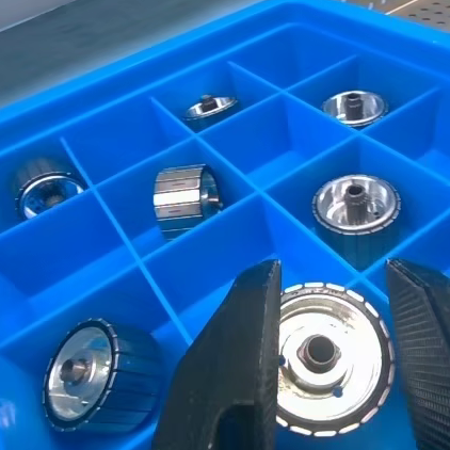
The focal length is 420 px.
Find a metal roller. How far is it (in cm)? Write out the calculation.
Pixel: (336, 373)
Edge pixels: (334, 436), (338, 285)
Size in the image = √((338 - 334)² + (436 - 285)²) = 151 px
Actual size ≈ 3.7 cm
Distance from the camera = focal length · actual size / size in the image = 420 · 3.7 / 151 = 10.3 cm
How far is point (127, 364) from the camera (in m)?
0.133
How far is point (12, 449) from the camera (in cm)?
10.6
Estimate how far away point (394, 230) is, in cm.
16.0
